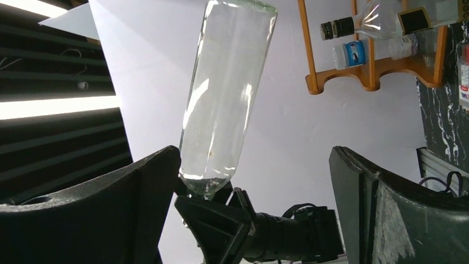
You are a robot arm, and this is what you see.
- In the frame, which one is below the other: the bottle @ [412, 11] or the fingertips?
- The fingertips.
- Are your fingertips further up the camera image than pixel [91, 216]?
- Yes.
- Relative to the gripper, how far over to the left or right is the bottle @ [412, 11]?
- 23.0 cm right.
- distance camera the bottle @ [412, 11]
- About 41.7 cm.
